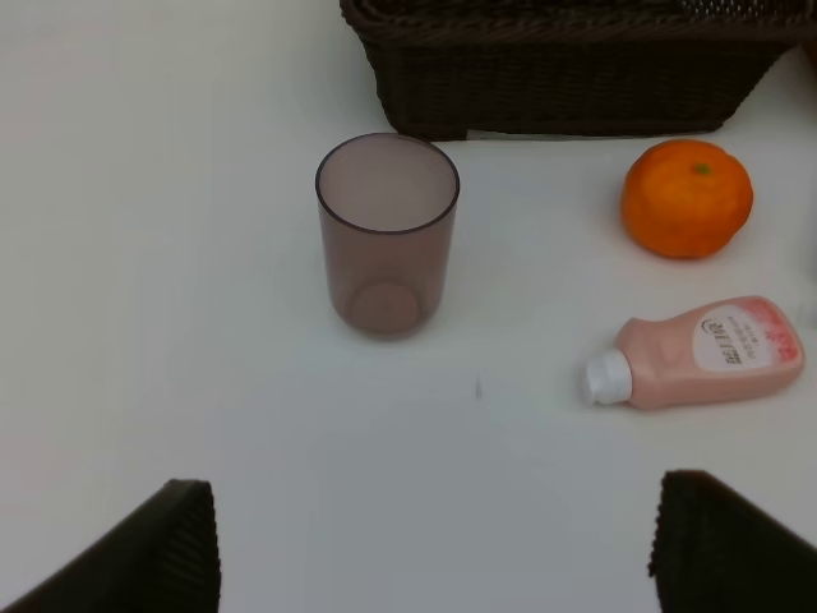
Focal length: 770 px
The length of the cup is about 10.9 centimetres.
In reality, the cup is 6.6 centimetres wide.
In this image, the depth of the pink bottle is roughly 40.3 centimetres.
